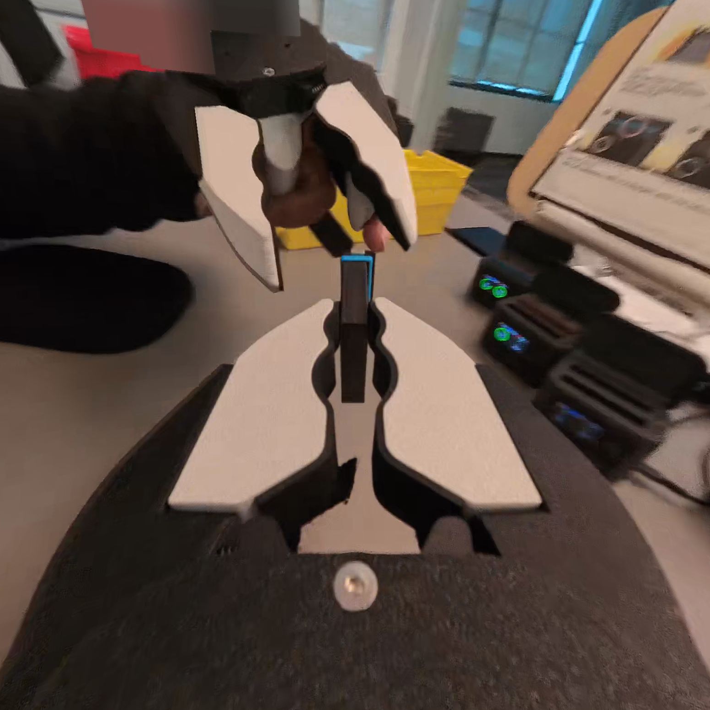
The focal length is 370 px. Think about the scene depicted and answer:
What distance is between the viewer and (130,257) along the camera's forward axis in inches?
14.08

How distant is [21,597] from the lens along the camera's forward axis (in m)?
0.174

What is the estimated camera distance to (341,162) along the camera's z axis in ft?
0.592

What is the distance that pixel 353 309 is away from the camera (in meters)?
0.128

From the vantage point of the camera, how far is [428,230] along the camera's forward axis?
0.562m

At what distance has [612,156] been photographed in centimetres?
36.6

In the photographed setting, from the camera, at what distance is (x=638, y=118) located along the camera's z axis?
13.93 inches

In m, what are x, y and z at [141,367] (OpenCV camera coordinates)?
(-0.162, 0.007, 0.281)

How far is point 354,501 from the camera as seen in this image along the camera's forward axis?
0.230 m

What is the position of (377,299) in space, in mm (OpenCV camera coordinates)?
(8, -19, 122)

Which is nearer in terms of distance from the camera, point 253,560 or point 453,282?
point 253,560

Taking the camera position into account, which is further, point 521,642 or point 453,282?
point 453,282

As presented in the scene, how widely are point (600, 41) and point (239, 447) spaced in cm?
688.4

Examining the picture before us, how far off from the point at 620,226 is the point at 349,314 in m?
0.364

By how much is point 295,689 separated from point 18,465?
25.3 centimetres

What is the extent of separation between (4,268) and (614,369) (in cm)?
50.9

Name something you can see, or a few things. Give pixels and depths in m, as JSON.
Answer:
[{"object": "poster board", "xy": [676, 103], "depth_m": 0.333}]
